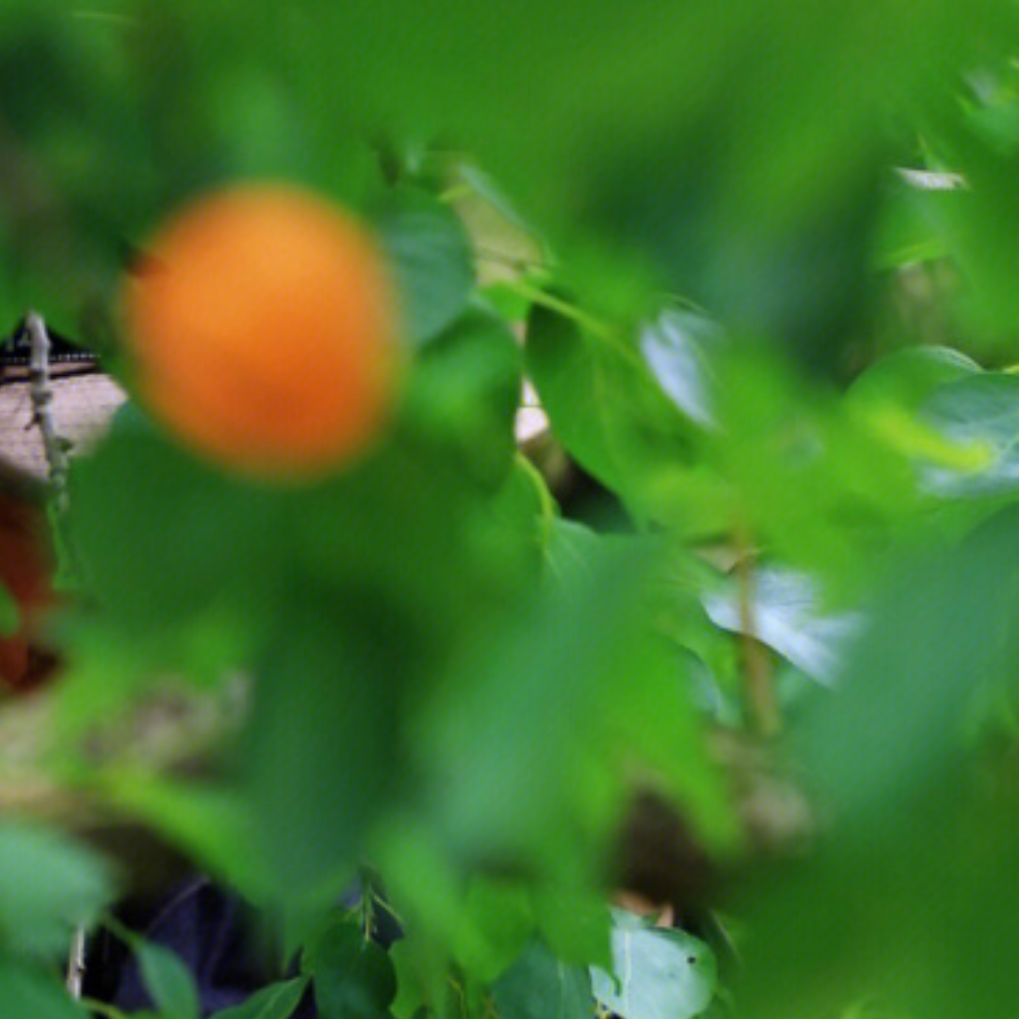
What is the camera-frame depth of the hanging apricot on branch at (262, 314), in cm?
267.6
